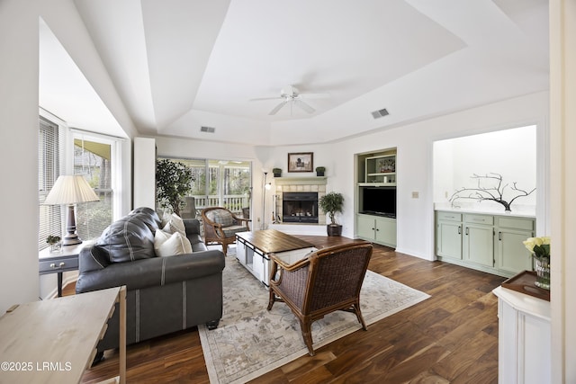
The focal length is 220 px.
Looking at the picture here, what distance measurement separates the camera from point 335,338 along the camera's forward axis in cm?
197

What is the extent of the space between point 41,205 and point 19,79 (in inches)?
79.0

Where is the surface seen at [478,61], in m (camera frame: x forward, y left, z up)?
(2.72, -2.31, 1.59)

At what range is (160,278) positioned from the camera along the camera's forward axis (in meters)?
1.78

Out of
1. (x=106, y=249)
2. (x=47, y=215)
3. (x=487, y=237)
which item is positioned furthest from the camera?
(x=487, y=237)

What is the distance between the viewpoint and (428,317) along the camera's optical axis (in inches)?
89.8

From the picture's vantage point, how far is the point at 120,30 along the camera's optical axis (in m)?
1.75

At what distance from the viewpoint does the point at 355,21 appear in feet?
7.41

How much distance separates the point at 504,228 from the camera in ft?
10.6

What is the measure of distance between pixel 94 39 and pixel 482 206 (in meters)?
5.71

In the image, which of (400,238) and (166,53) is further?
(400,238)

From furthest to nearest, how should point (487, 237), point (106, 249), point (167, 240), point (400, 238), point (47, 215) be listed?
1. point (400, 238)
2. point (487, 237)
3. point (47, 215)
4. point (167, 240)
5. point (106, 249)

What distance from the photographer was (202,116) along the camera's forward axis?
16.5 feet

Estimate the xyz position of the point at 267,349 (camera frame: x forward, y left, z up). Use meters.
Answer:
(1.83, 0.17, -1.28)

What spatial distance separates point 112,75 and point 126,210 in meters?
2.29

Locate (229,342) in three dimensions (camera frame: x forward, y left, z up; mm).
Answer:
(1901, 492, -1275)

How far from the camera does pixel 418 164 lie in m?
4.20

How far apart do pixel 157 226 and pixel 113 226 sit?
110 centimetres

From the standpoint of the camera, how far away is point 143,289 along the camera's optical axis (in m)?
1.76

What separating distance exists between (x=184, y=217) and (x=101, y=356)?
13.6ft

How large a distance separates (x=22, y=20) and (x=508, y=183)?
223 inches

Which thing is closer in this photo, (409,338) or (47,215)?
(409,338)
